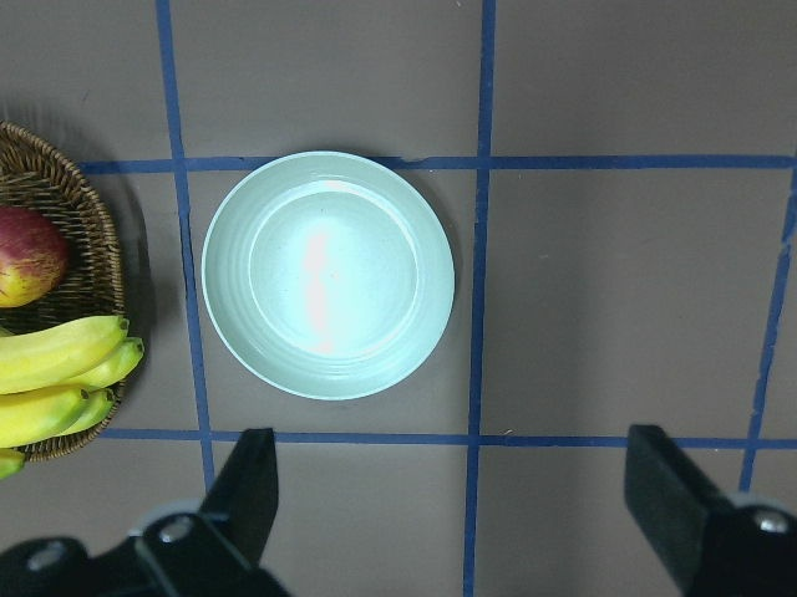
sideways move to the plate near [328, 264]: 8.3cm to the left
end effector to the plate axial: 31.3cm
